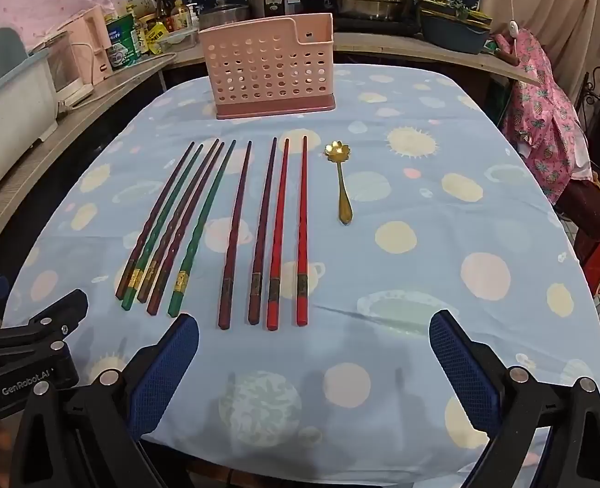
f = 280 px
I want to know how far pixel (x=472, y=148) is from the camera. Use centimetres. A rough figure will do.
31
Depth to pixel (x=442, y=35), please. Use centimetres. A rough figure will do.
58
Pick the nearer of pixel (x=325, y=399) and pixel (x=415, y=107).
pixel (x=325, y=399)
Which of pixel (x=376, y=437) and pixel (x=271, y=113) is at the front, depth-wise?
pixel (x=376, y=437)
How far back from the lens is pixel (x=212, y=244)? Use centimetres. A rough figure will do.
25
how far pixel (x=271, y=113) from pixel (x=472, y=148)
Use centimetres. A rough figure will do.
29
How far is pixel (x=415, y=107) located from pixel (x=212, y=244)? Use centimetres. A rough figure will do.
36
